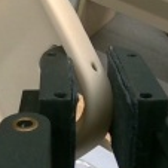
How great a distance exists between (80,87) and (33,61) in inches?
2.20

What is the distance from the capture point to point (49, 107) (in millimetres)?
76

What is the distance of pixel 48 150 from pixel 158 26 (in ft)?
4.799

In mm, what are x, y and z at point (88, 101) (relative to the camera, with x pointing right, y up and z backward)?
(1, -5, -95)

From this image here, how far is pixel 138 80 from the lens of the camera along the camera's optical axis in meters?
0.086

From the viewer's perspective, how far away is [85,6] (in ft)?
5.251

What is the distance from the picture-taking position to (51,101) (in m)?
0.076

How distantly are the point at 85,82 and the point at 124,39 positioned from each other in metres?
1.927

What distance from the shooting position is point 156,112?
0.256 ft

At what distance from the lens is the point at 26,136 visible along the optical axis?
0.067 meters

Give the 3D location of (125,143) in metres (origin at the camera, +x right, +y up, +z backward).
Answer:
(0.010, -0.015, -0.085)

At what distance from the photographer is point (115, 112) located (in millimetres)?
94

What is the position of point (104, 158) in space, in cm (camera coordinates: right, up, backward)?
(2.7, -9.9, -44.7)

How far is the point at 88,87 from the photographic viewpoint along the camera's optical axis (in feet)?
0.312

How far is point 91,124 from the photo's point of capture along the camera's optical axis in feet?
0.310
